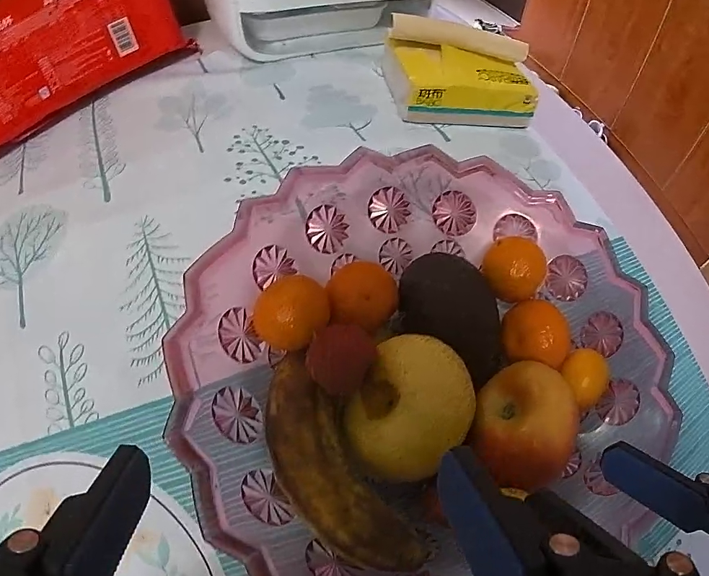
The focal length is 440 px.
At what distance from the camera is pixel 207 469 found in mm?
163

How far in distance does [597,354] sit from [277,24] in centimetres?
41.9

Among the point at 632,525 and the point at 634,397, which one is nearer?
the point at 632,525

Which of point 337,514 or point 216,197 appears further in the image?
point 216,197

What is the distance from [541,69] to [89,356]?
2.249 metres

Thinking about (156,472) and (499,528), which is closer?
(499,528)

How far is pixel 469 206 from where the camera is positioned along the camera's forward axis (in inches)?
11.08

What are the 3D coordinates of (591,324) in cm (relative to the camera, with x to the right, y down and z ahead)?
(15.1, 1.9, 25.2)

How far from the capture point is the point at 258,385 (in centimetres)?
21.9

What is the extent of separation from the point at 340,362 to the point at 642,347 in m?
0.185

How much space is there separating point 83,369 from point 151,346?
0.050 m

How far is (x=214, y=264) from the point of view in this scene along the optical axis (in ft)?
0.709

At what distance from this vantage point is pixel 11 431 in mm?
214

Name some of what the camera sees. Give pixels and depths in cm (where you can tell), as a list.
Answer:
- bumpy red fruit (340, 356): 19.2 cm
- yellow pear (411, 411): 18.8 cm
- yellow tissue pack (465, 79): 36.6 cm
- dark avocado (451, 302): 23.4 cm
- browned banana (335, 497): 16.7 cm
- pink glass plate (213, 310)

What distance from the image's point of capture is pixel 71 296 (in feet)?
0.891

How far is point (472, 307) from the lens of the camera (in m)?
0.234

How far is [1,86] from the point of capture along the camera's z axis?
0.303m

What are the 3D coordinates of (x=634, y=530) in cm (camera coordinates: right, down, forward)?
(14.5, 11.1, 16.3)
